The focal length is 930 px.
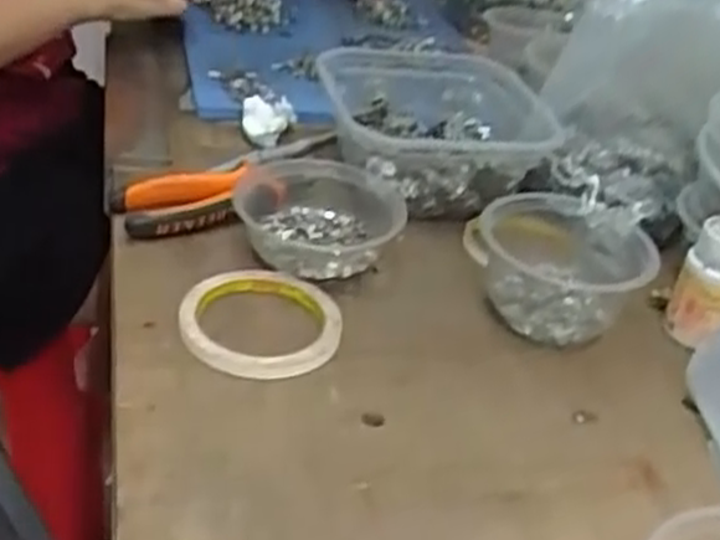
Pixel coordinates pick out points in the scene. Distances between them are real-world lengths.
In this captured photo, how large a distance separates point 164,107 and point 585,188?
14.67 inches

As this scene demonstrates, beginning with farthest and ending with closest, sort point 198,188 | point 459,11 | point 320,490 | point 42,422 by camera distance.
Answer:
point 42,422 → point 459,11 → point 198,188 → point 320,490

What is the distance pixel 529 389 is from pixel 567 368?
0.037 m

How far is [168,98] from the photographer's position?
84.3 centimetres

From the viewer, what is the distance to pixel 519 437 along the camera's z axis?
519 millimetres

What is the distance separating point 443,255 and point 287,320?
15.8 cm

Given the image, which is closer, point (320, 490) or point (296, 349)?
point (320, 490)

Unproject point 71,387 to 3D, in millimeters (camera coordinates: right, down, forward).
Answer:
(-391, 160, 1276)

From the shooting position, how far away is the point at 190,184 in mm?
670

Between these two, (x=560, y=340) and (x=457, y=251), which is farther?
(x=457, y=251)

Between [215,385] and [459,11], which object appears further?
[459,11]

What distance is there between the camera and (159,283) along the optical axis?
60.0 cm

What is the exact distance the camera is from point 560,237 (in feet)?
2.366

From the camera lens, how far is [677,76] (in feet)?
2.407

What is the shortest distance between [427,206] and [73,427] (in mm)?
808

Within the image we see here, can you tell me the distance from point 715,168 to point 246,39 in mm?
517

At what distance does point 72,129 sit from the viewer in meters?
0.865

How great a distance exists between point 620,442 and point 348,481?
0.543 feet

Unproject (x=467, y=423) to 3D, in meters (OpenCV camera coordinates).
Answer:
(0.061, 0.087, 0.526)

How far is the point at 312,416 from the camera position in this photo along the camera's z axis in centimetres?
51.2

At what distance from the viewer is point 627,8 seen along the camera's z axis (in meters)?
0.697

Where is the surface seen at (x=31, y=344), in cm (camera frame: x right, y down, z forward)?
(-34.4, 7.8, 98.8)

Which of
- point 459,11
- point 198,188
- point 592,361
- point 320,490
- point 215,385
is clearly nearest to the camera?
point 320,490
